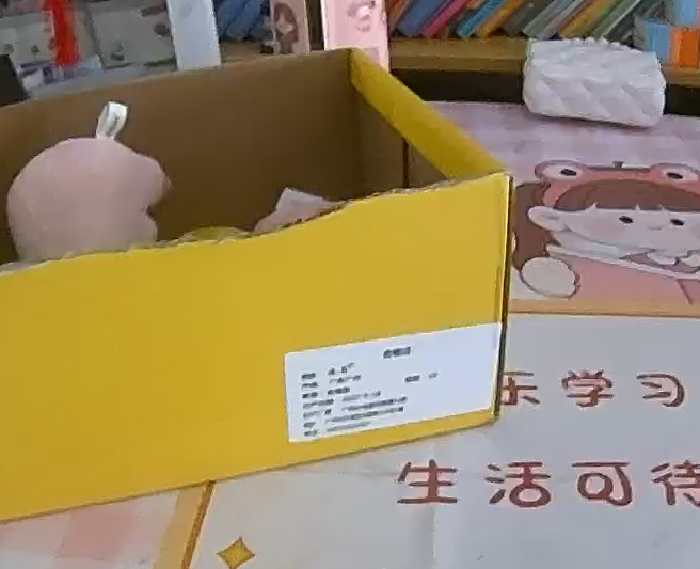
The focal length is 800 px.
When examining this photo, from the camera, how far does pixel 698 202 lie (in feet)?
1.781

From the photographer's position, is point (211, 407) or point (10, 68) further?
point (10, 68)

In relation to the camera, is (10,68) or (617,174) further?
(10,68)

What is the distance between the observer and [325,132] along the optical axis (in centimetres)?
47.3

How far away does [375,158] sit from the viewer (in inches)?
18.04

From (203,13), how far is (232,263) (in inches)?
21.20

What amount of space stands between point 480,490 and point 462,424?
0.036 m

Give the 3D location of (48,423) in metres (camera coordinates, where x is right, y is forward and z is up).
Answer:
(-0.113, 0.282, -0.051)

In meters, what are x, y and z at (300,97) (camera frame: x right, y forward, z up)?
(-0.028, 0.460, 0.110)

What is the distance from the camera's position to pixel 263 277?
0.907ft

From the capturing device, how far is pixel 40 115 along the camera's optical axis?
428 mm

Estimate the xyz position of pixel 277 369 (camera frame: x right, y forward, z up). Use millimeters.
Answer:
(-27, 299, -32)

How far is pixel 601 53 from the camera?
26.43 inches

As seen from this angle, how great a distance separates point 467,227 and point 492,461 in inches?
4.00

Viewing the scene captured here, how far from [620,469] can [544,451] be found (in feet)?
0.111

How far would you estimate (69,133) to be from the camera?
1.434 ft

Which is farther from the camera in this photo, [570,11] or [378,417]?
[570,11]

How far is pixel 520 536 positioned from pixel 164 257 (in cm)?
16.7

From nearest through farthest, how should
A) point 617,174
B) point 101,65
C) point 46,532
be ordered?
1. point 46,532
2. point 617,174
3. point 101,65

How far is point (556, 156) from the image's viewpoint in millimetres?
614

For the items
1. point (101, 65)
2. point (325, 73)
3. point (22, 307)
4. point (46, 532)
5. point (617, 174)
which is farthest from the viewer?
point (101, 65)

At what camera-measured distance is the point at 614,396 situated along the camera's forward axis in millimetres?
357

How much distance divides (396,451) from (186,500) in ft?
0.297
